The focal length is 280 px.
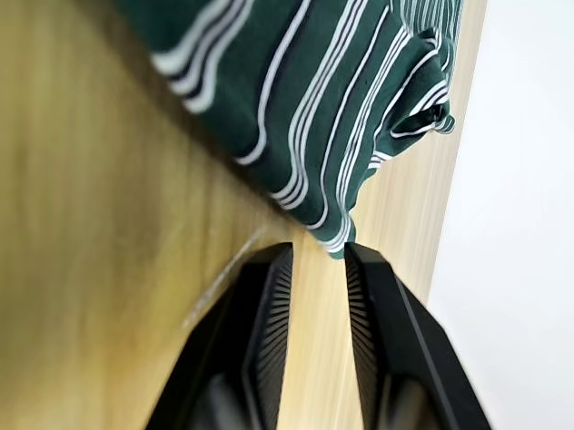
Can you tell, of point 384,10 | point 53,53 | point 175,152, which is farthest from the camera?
point 384,10

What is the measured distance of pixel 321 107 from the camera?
10.0 cm

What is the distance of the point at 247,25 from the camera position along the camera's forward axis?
73 mm

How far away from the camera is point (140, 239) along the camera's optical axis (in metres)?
0.07

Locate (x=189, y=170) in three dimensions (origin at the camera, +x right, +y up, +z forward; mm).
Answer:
(-26, 12, 75)

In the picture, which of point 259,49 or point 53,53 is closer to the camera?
point 53,53

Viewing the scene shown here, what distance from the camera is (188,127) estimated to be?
7.4 cm

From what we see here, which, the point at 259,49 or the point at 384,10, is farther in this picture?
the point at 384,10

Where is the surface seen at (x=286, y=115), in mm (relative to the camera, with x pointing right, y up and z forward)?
(0, 31, 88)

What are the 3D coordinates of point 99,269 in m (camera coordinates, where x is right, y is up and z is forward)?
(-0.043, -0.013, 0.063)

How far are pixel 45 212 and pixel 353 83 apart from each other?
10.9 cm

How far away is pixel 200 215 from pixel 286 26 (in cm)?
5.9

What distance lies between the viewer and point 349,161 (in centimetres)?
12.7

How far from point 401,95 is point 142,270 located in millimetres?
155

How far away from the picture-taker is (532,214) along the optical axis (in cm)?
52.3

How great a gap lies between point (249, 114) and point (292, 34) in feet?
0.09

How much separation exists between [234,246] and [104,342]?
1.65 inches

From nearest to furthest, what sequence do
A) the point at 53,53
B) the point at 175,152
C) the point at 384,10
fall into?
the point at 53,53, the point at 175,152, the point at 384,10

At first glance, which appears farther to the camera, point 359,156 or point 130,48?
point 359,156

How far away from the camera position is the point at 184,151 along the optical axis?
74 millimetres

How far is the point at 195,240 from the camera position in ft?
0.26

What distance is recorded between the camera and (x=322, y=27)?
0.300 feet
